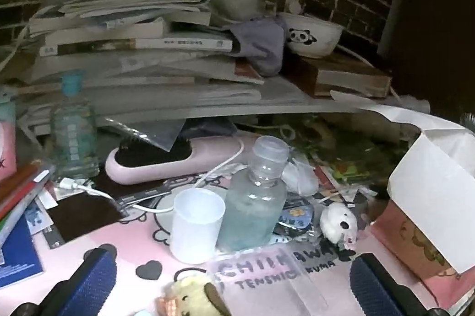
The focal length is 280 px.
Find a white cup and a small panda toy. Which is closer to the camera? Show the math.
White cup: pixel (197, 217), depth: about 20.1 cm
Small panda toy: pixel (340, 219), depth: about 26.3 cm
Depths: 20.1 < 26.3
Answer: white cup
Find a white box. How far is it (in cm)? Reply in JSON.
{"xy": [455, 199], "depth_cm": 18.1}
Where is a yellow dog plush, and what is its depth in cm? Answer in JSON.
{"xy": [200, 311], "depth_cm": 16.4}
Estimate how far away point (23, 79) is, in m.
0.27
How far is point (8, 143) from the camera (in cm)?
21.3
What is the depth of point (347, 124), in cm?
48.4
